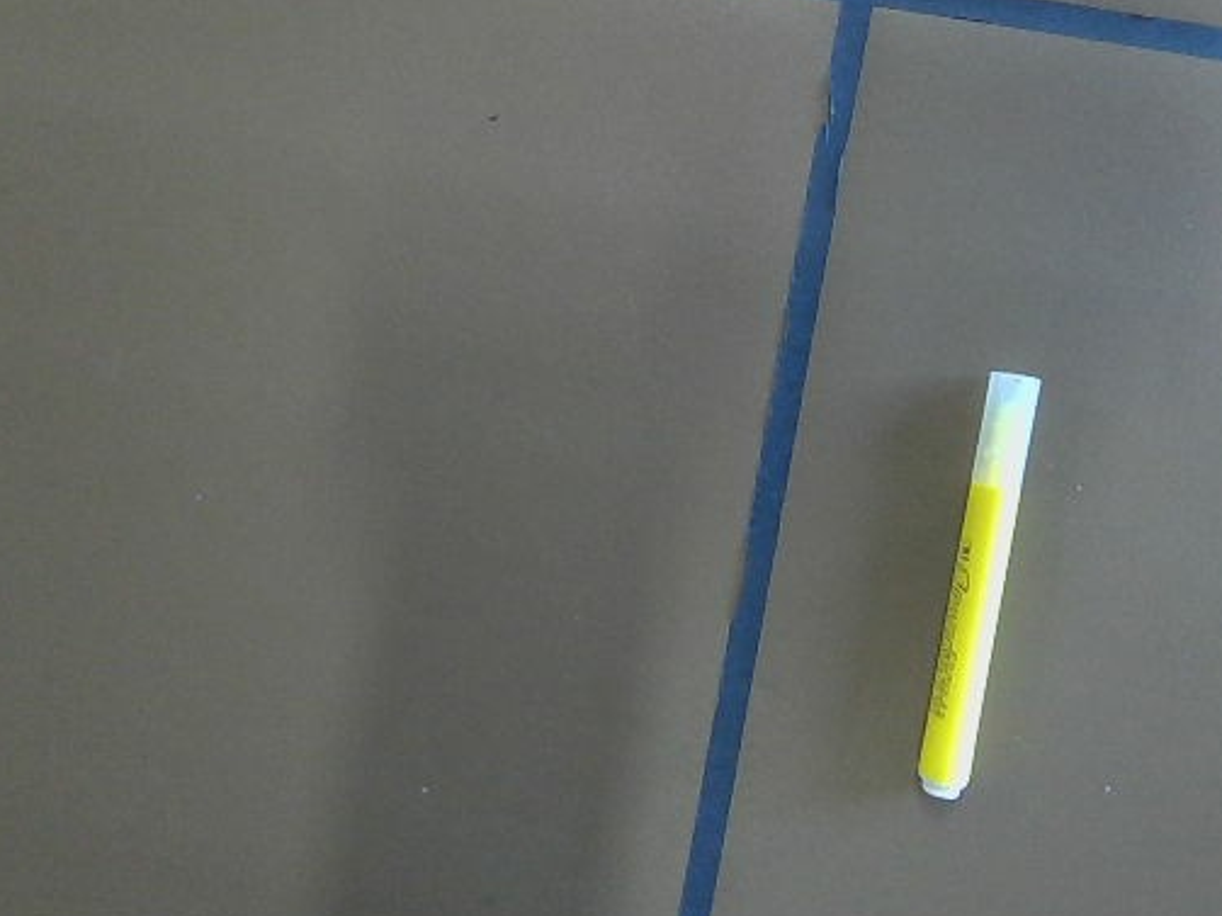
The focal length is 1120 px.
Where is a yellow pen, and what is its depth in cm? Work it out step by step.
Pixel: (1014, 392)
Opposite edges: (939, 795), (1015, 374)
Apparent span = √((1015 − 939)² + (795 − 374)²) = 428 px
Real span ≈ 13.2 cm
Depth = focal length × real span / apparent span = 1120 × 13.2 / 428 = 34.5 cm
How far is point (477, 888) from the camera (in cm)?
36.3
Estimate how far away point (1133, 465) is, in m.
0.355
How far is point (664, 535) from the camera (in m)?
0.361
